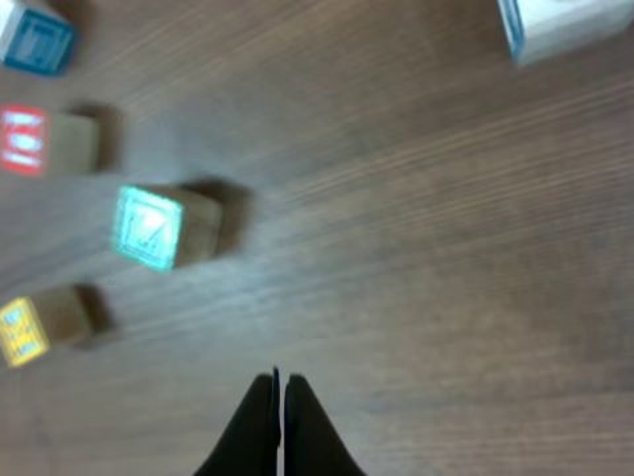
What is the depth value of the spot at pixel (285,296)?
1. 9.4 centimeters 2. 18.5 centimeters
Answer: 2.
So how far away from us is the spot at pixel (591,290) in this picture?
1. 15.0 centimeters 2. 10.4 centimeters 3. 31.4 centimeters 4. 21.7 centimeters
Answer: 1.
Depth ordering question: the spot at pixel (465,228) in front of the spot at pixel (233,228) relative to the camera?
1. Yes 2. No
Answer: 1.
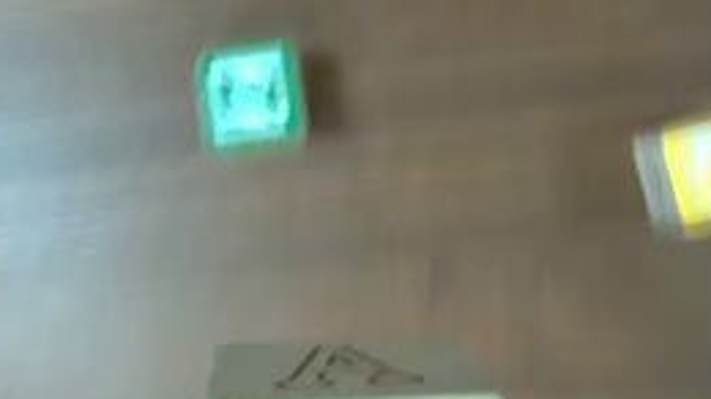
What is the depth value of the spot at pixel (225,247)?
1. 30.6 centimeters 2. 45.7 centimeters 3. 20.4 centimeters
Answer: 1.
So how far away from us is the spot at pixel (313,148) in this picture?
1. 30.4 centimeters 2. 3.3 centimeters 3. 6.9 centimeters 4. 14.5 centimeters
Answer: 1.
